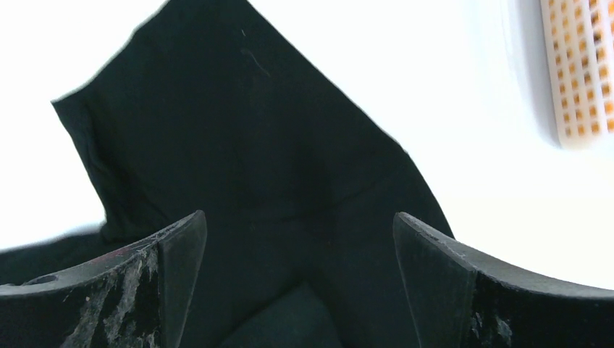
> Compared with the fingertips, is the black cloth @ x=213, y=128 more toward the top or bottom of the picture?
Top.
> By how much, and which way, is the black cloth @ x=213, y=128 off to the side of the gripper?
Left: 6.6 centimeters.
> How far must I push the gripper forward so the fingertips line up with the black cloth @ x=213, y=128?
Around 9.8 centimeters.
